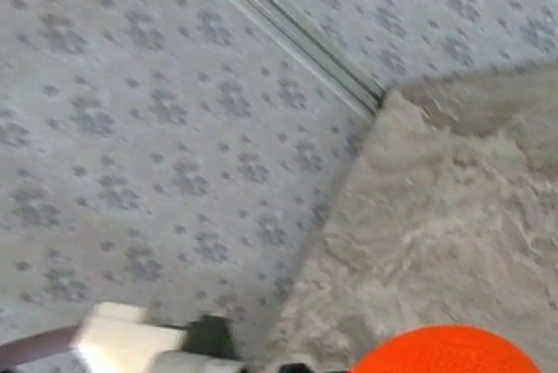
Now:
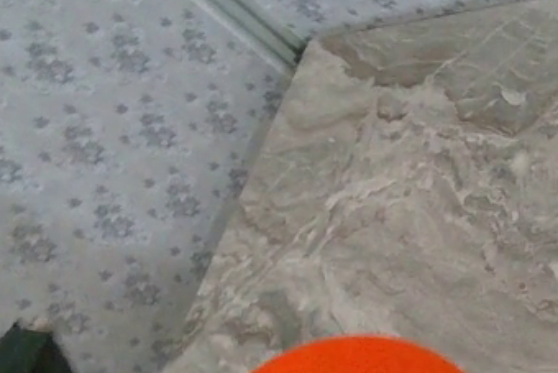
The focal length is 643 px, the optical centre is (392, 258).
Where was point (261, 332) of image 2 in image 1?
[340, 353]
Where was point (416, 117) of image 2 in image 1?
[488, 165]
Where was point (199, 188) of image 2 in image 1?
[285, 220]
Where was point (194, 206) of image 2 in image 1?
[280, 236]
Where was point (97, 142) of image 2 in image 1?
[202, 176]
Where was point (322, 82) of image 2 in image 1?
[402, 129]
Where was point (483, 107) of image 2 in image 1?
[551, 159]
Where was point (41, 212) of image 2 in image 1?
[152, 237]
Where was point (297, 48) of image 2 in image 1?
[379, 96]
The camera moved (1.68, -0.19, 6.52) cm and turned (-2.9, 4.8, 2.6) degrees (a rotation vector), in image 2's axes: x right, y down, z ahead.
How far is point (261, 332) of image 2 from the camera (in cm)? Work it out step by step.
Match in image 1: (340, 353)
Lens distortion: small
With the camera's turn undone = (340, 353) rotated by (2.9, -4.8, -2.6) degrees = (289, 324)
Disparity in x = 289 - 261 = 28 px
Pixels from centre = 289 - 392 = -103 px
Depth = (focal length * move right - pixels from centre * move ahead) / disparity = (643 * 1.68 - (-103) * 6.52) / 28 = (1080.24 - (-671.56)) / 28 = 1751.8 / 28 = 62.6 cm
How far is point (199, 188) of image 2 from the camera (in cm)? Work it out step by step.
Match in image 1: (285, 220)
Lens distortion: small
With the camera's turn undone = (285, 220) rotated by (2.9, -4.8, -2.6) degrees = (226, 192)
Disparity in x = 226 - 199 = 27 px
Pixels from centre = 226 - 392 = -166 px
Depth = (focal length * move right - pixels from centre * move ahead) / disparity = (643 * 1.68 - (-166) * 6.52) / 27 = (1080.24 - (-1082.32)) / 27 = 2162.56 / 27 = 80.1 cm
